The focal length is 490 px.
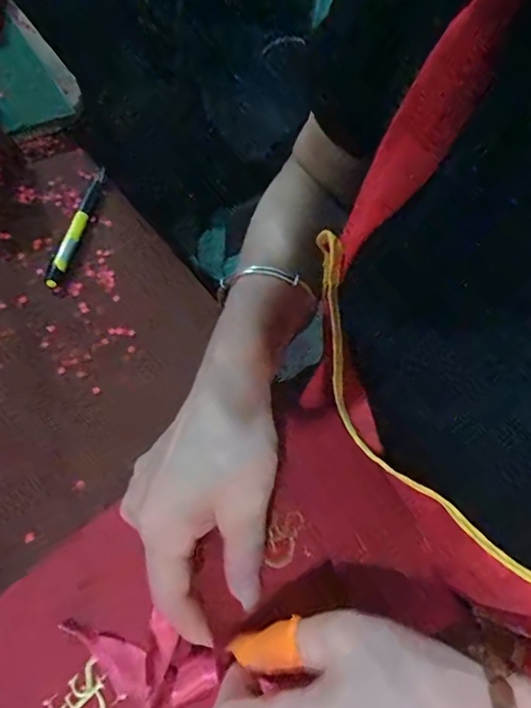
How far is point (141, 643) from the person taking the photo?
0.248m

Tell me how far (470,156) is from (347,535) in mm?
195

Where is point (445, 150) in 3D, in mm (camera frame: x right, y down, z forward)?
(63, -71, 174)

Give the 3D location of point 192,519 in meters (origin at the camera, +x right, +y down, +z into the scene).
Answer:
(-0.031, 0.072, 0.212)

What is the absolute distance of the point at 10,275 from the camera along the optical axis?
0.385m

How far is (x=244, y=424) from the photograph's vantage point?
0.740ft

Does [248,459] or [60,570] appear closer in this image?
[248,459]

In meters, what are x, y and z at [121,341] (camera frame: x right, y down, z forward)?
(-0.106, -0.009, 0.365)

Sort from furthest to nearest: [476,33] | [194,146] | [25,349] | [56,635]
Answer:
[194,146] → [25,349] → [56,635] → [476,33]

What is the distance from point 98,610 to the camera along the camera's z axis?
25.7 cm

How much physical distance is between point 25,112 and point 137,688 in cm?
62.5

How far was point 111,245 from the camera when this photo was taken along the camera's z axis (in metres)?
0.408

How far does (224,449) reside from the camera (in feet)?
0.725

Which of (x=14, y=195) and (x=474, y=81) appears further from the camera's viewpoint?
(x=14, y=195)

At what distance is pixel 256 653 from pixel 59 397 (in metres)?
0.222

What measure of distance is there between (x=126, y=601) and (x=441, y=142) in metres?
0.258

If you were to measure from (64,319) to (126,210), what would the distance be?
4.68 inches

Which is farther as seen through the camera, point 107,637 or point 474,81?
point 107,637

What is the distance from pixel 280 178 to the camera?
0.319 m

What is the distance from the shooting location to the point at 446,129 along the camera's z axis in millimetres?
170

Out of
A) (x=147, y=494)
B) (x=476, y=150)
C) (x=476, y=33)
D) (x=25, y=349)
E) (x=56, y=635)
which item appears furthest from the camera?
(x=25, y=349)

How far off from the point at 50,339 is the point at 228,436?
0.201 m

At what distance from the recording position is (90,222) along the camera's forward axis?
0.415 metres
